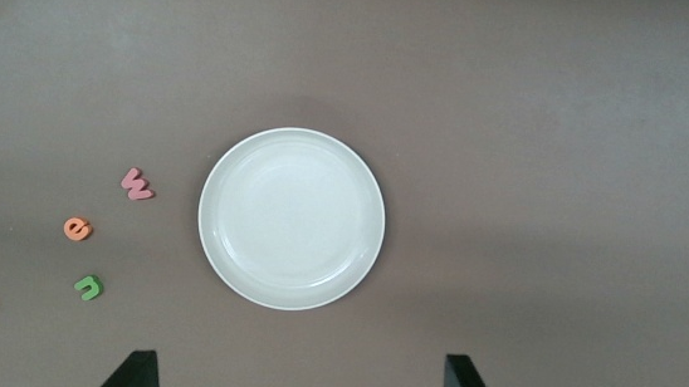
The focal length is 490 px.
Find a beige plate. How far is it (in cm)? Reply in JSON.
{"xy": [293, 219], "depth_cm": 53.7}
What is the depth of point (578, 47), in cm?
52.0
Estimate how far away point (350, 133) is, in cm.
53.1
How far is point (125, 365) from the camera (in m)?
0.134
